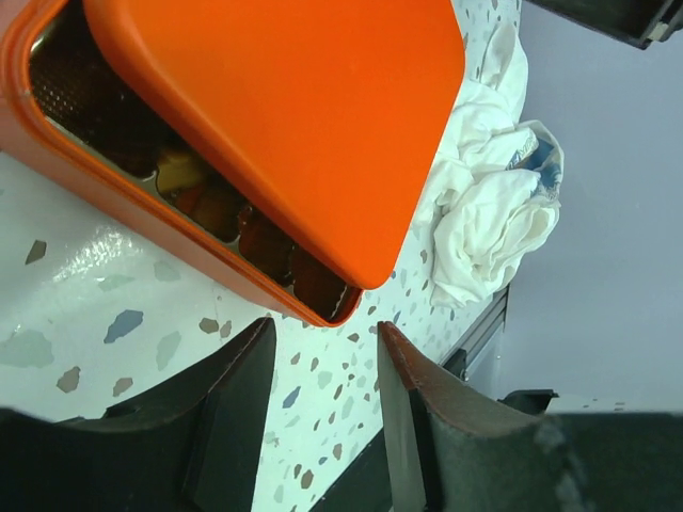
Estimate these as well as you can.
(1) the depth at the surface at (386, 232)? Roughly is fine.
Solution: Approx. 9 in.
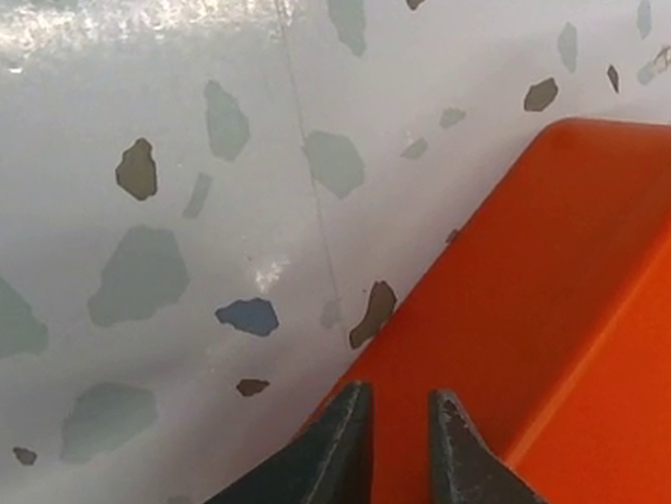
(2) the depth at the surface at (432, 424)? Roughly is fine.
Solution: Approx. 5 in.
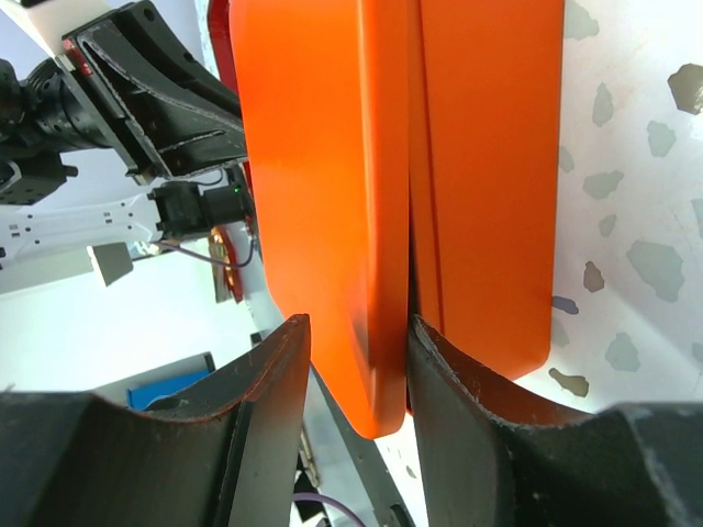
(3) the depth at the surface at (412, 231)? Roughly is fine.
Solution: Approx. 5 in.
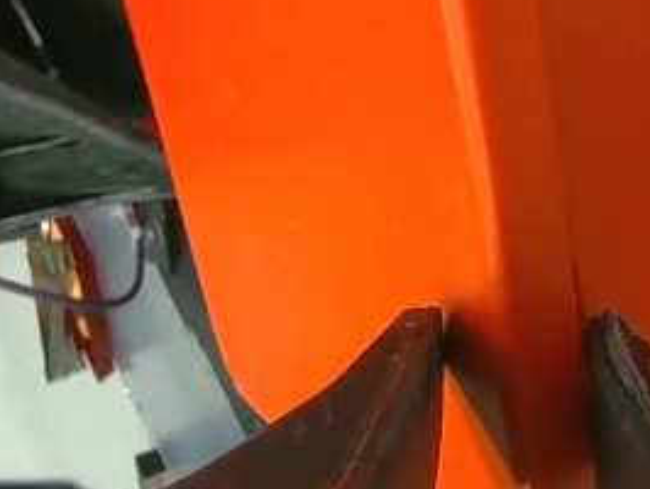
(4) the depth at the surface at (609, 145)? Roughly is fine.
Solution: Approx. 6 in.
